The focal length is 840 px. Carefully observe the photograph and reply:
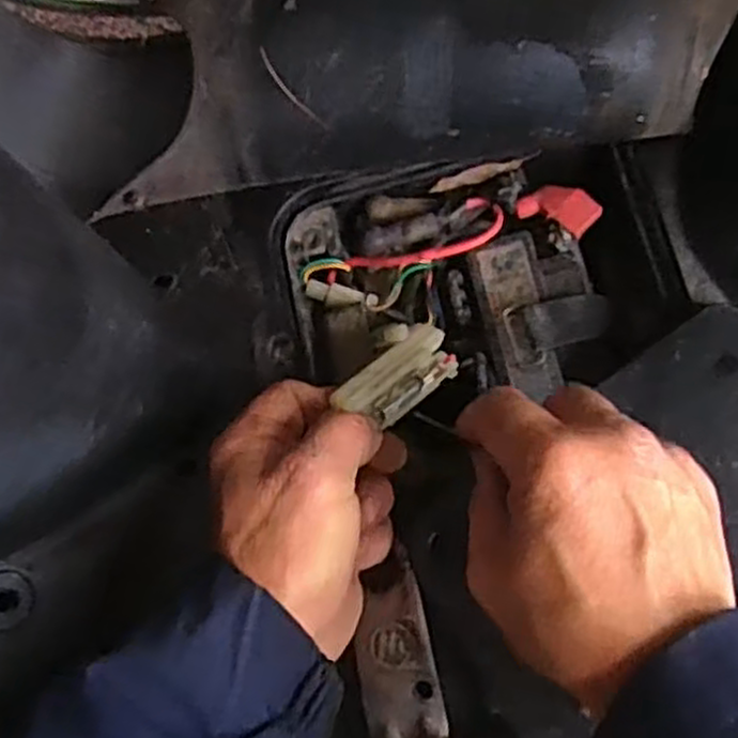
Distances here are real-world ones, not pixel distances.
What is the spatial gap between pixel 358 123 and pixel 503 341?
5.07 inches

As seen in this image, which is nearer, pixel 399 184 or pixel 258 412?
pixel 258 412

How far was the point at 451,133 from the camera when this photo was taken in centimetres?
37.5

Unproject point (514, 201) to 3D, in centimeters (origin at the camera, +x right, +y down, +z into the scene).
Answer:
(7.7, -8.8, 43.5)

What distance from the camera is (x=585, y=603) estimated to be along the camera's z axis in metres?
0.255

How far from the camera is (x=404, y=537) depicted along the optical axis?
15.37 inches

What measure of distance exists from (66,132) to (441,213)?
21.0 centimetres

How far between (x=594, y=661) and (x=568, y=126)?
0.754 ft

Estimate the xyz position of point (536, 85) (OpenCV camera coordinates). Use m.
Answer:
(0.072, -0.123, 0.357)

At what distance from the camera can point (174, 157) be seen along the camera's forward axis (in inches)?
15.49

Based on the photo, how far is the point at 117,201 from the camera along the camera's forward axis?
411 mm

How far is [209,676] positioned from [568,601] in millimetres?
122

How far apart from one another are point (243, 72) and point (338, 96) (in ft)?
0.145

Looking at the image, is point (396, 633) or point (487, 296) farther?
point (487, 296)

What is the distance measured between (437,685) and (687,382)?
17.2 centimetres

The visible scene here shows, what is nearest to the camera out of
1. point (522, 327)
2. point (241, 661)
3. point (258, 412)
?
point (241, 661)

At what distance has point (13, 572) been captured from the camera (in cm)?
36.7

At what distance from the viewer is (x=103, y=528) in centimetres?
39.0

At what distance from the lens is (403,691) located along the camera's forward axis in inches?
14.72

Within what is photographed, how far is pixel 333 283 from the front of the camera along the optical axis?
45.7 cm

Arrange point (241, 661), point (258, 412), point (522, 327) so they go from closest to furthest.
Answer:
point (241, 661) < point (258, 412) < point (522, 327)

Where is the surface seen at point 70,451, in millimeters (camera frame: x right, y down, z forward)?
(-116, 32, 329)

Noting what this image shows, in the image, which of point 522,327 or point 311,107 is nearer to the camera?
point 311,107
